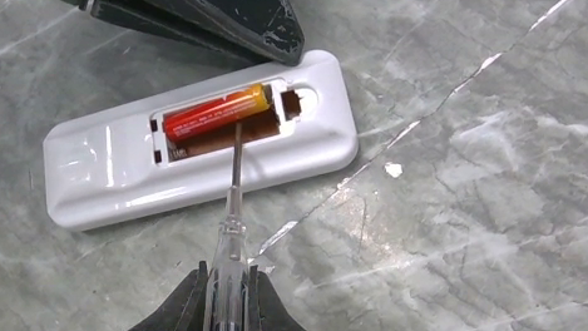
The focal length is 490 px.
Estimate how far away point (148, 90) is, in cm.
23.2
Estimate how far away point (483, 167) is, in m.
0.180
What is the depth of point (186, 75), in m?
0.228
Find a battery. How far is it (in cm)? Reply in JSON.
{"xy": [213, 114], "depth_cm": 19.4}
